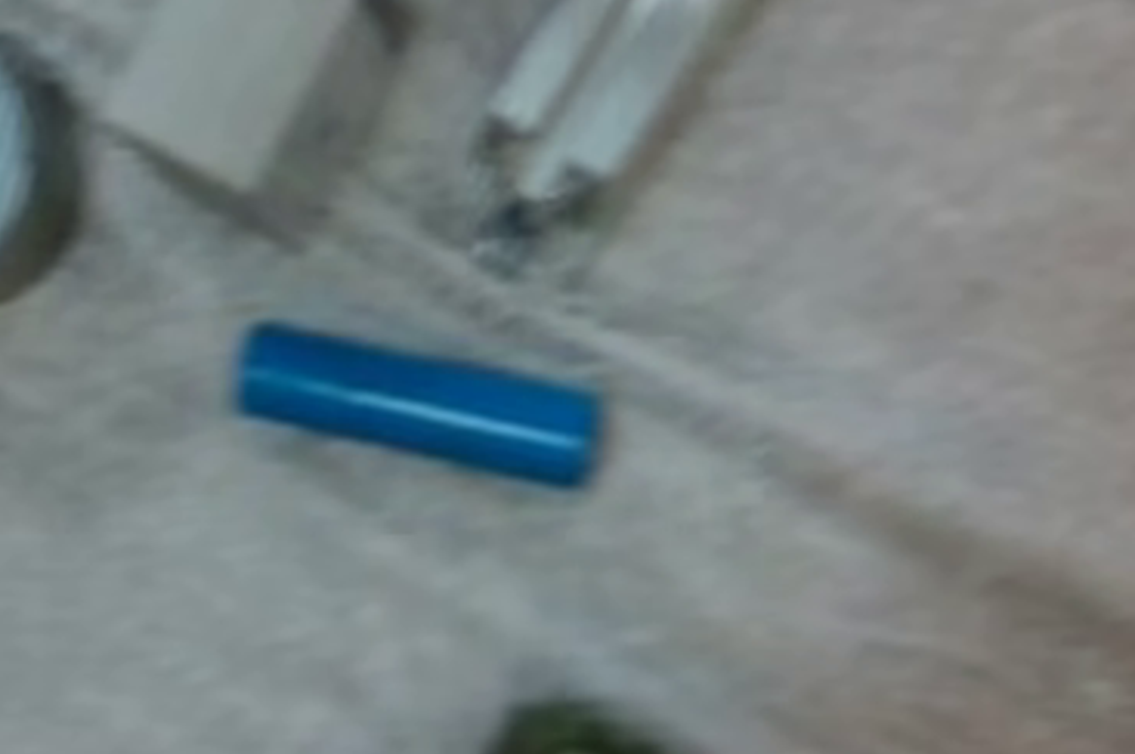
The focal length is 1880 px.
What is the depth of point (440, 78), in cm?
34.6
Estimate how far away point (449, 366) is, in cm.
33.7
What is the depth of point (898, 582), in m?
0.330
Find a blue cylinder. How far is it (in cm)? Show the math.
Location: (425, 406)
Opposite edges: (239, 365), (599, 444)
Apparent span = √((599 - 239)² + (444 - 365)²) = 369 px
Actual span ≈ 6.6 cm
Depth = focal length × actual span / apparent span = 1880 × 6.6 / 369 = 33.6 cm
